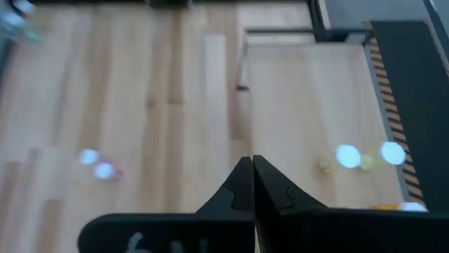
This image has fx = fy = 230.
In reality, the white cap at pixel column 348, row 157 is 2.9 cm wide.
From where the picture was taken, the white cap at pixel column 348, row 157 is about 25.3 cm away.
